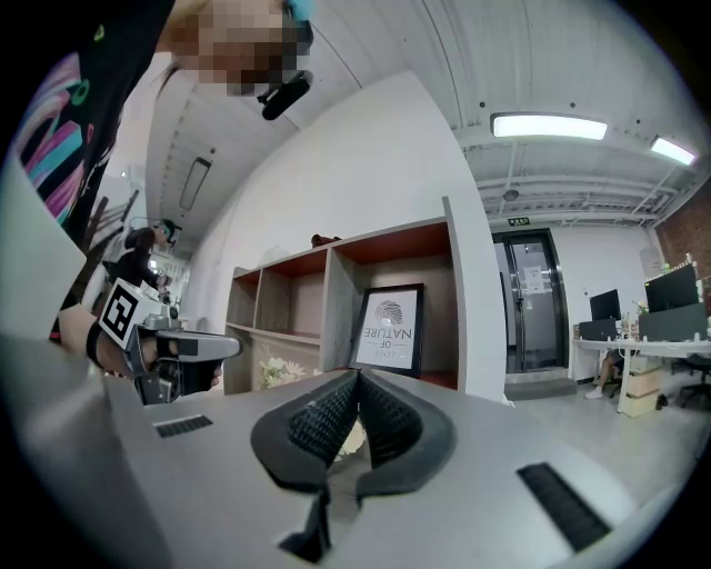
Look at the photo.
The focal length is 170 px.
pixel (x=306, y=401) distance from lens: 6.4 cm
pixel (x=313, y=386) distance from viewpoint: 8.0 cm
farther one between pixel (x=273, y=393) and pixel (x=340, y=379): pixel (x=340, y=379)
